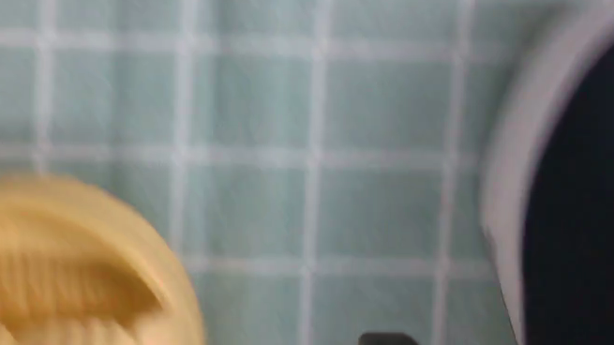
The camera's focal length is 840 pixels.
> Let me know the depth of the point at (x=197, y=34). In millimeters, please.
Depth: 281 millimeters.
> Work out how far the point at (x=525, y=128) is from the camera's viewpoint. In millimeters, please.
Depth: 280 millimeters.
> How far is the point at (x=486, y=259) from where the picture was taken, in millimeters?
Maybe 300 millimeters.
> How far away does the point at (x=355, y=42) sit from the point where this was shot, in millimeters?
I'd say 290 millimeters.
